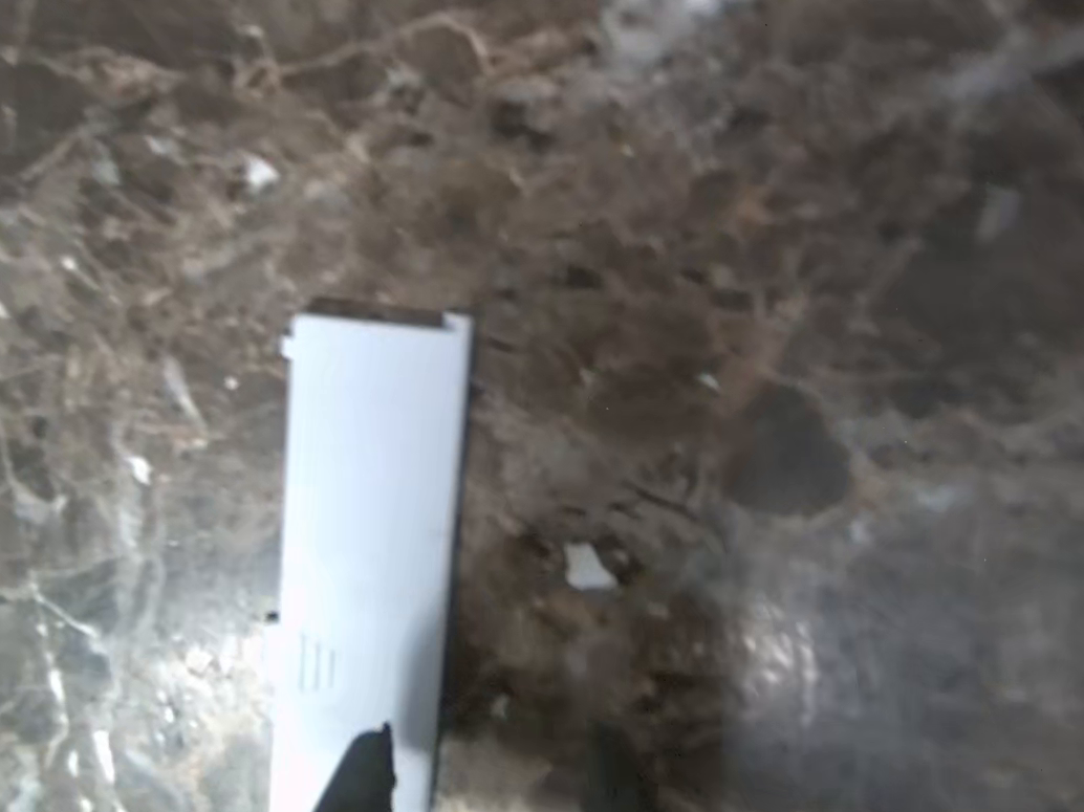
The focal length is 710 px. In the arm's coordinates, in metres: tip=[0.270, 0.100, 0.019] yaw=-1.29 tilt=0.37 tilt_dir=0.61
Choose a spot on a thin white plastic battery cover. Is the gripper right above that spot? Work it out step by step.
Thin white plastic battery cover: pixel (367, 498)
Going straight down, the gripper lands at: (489, 722)
Offset right in the picture ≈ -0.018 m
Offset up in the picture ≈ 0.032 m
Picture right, in the arm's axes = (cos(yaw), sin(yaw)) = (cos(-1.29), sin(-1.29)) = (0.277, -0.961)
Picture up, in the arm's axes = (-sin(yaw), cos(yaw)) = (0.961, 0.277)
Move = offset right · picture right + offset up · picture up = -0.018 · (0.277, -0.961) + 0.032 · (0.961, 0.277) = (0.026, 0.026) m
Target = tip + move = (0.270, 0.100) + (0.026, 0.026) = (0.296, 0.126) m
Distance to move = √(0.026² + 0.026²) = 0.037 m
Lined up (within 0.02 m)? 0.037 ≥ 0.02, so no
